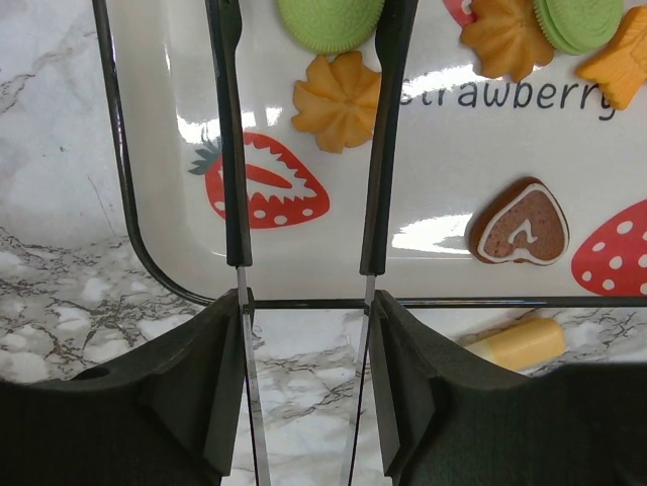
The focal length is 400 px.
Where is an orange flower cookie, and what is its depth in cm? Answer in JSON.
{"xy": [336, 103], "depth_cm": 17.4}
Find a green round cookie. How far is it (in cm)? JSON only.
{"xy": [327, 25], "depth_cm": 16.3}
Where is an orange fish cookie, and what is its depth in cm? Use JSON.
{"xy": [619, 68], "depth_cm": 17.0}
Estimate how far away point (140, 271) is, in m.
0.208
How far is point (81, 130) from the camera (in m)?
0.182
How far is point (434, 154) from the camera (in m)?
0.190
